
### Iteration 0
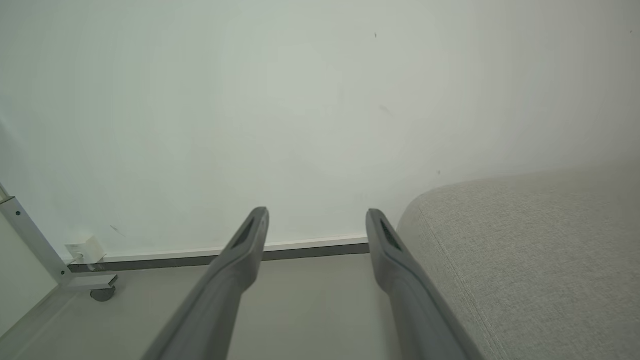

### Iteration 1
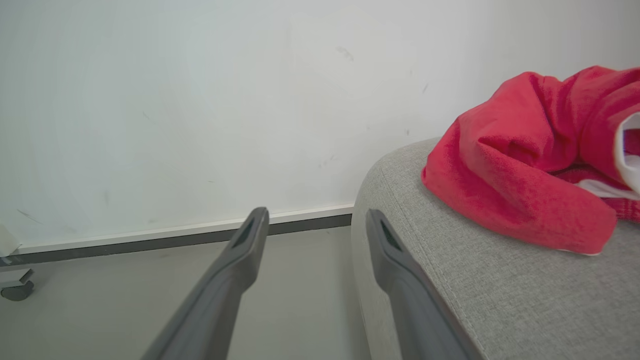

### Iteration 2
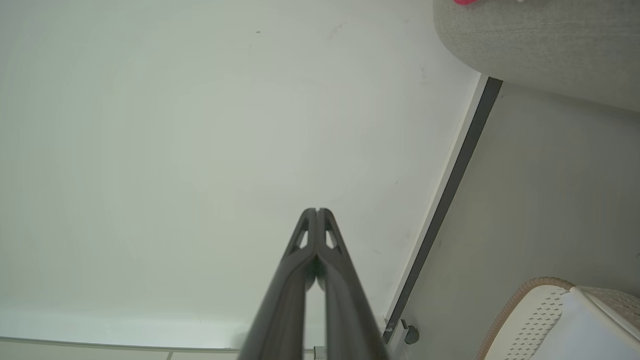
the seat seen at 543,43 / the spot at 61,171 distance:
996 millimeters
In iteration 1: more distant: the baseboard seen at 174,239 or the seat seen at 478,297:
the baseboard
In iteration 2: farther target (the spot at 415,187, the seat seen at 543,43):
the spot at 415,187
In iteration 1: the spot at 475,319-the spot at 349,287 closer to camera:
the spot at 475,319
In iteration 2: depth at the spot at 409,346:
918 millimeters
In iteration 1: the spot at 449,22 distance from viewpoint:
466 millimeters
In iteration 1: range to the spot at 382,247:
85 millimeters
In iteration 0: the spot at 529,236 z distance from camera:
268 millimeters
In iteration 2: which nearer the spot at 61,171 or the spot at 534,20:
the spot at 534,20
